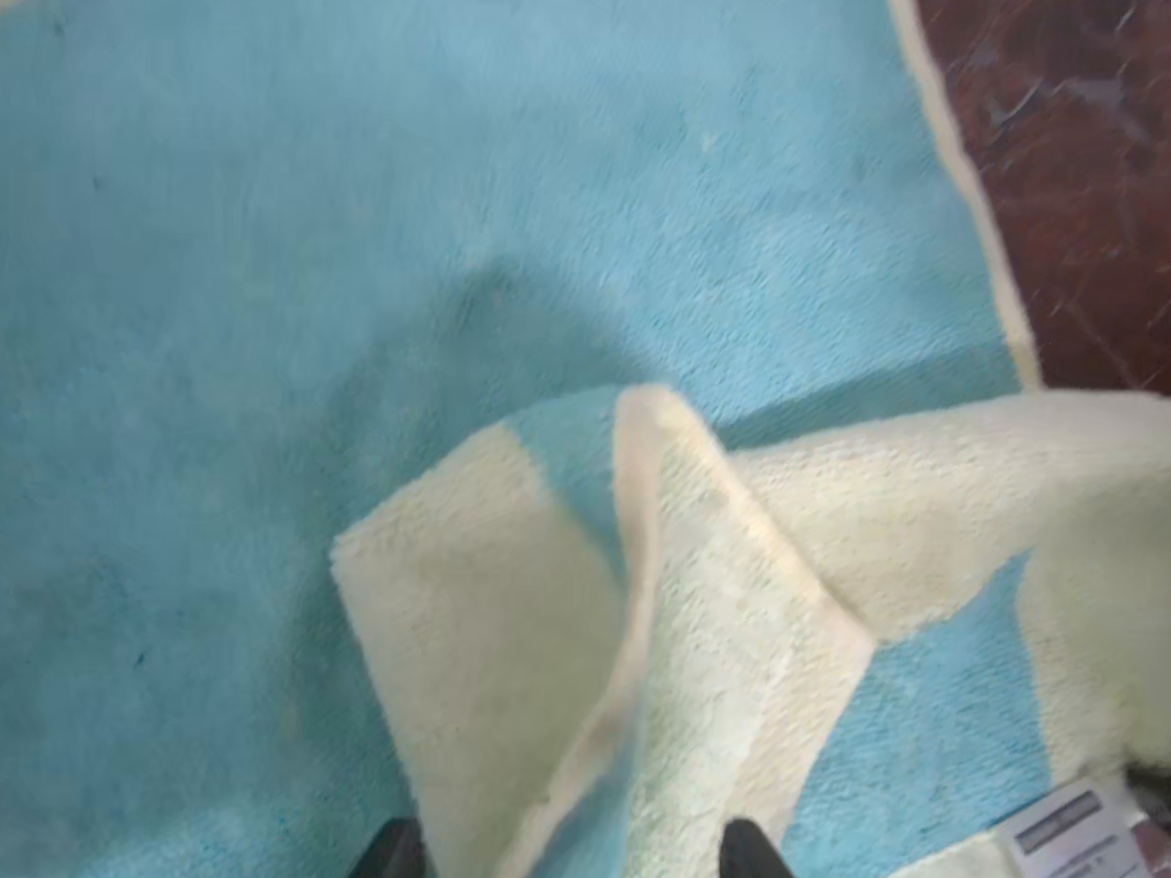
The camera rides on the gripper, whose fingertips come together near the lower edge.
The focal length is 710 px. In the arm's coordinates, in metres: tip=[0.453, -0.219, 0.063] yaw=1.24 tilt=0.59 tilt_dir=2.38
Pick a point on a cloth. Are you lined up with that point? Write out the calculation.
Cloth: pixel (100, 200)
Spot straight below the gripper: (525, 793)
Gap right in the image ≈ -0.070 m
Gap up in the image ≈ 0.094 m
Image right, in the arm's axes = (cos(yaw), sin(yaw)) = (cos(1.24), sin(1.24)) = (0.325, 0.946)
Image up, in the arm's axes = (-sin(yaw), cos(yaw)) = (-0.946, 0.325)
Move = gap right × image right + gap up × image up = -0.070 × (0.325, 0.946) + 0.094 × (-0.946, 0.325) = (-0.112, -0.036) m
Target = tip + move = (0.453, -0.219) + (-0.112, -0.036) = (0.341, -0.255) m
Distance to move = √((-0.112)² + (-0.036)²) = 0.118 m
Lined up (within 0.02 m)? 0.118 ≥ 0.02, so no
